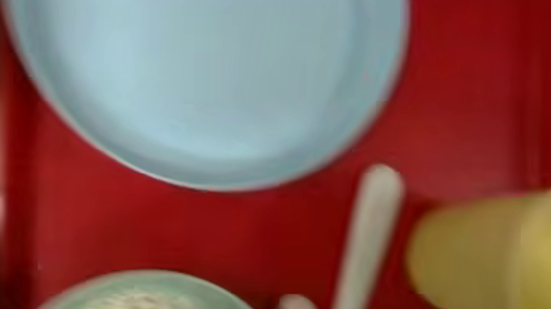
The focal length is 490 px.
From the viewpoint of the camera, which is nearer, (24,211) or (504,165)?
(24,211)

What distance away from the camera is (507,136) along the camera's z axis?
289 millimetres

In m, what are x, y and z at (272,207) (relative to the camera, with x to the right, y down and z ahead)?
(-0.002, 0.027, 0.246)

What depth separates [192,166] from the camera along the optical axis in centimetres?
22.7

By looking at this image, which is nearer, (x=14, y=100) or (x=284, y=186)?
(x=14, y=100)

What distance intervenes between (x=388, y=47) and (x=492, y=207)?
0.094 m

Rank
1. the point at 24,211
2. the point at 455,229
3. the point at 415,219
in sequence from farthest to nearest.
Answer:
the point at 415,219 > the point at 455,229 > the point at 24,211

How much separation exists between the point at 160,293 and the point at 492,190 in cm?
19.1

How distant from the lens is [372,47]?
0.260 metres

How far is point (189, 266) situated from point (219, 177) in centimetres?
4.6

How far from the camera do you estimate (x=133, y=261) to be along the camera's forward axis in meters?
0.224

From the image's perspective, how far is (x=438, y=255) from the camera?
244 millimetres

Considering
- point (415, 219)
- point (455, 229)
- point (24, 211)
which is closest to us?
point (24, 211)

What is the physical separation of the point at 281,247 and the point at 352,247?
1.52 inches

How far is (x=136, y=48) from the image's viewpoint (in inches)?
9.06

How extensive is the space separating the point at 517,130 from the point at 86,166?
0.236 meters

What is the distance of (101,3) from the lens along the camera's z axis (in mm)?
226

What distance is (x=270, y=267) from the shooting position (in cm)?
24.4

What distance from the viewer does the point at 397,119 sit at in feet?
0.886

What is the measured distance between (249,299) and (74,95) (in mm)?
128

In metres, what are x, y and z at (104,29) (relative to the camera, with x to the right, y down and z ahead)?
(-0.080, -0.059, 0.226)

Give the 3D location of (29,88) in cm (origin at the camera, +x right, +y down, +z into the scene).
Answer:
(-11.3, -3.1, 21.7)
